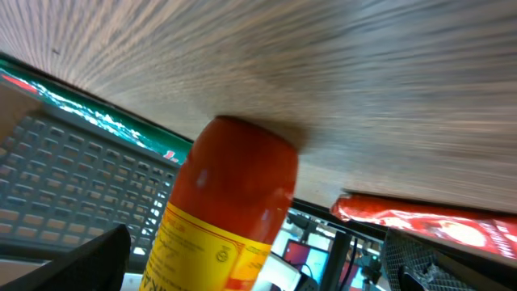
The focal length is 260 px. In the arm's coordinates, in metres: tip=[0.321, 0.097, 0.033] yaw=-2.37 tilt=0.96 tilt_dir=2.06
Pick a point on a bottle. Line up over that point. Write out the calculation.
Bottle: at (230, 199)
Where the gripper would land: (300, 125)
Gap right in the picture ~ -0.015 m
Gap up in the picture ~ -0.017 m
Picture right, in the arm's axes = (cos(yaw), sin(yaw)) = (cos(-2.37), sin(-2.37)) = (-0.717, -0.697)
Picture up, in the arm's axes = (-sin(yaw), cos(yaw)) = (0.697, -0.717)
Move = gap right * picture right + gap up * picture up = -0.015 * (-0.717, -0.697) + (-0.017) * (0.697, -0.717) = (-0.001, 0.023) m
Goal = tip + move = (0.321, 0.097) + (-0.001, 0.023) = (0.320, 0.120) m
Length of the move = sqrt((-0.001)**2 + 0.023**2) = 0.023 m
Lined up before moving (within 0.02 m)? 0.023 >= 0.02, so no
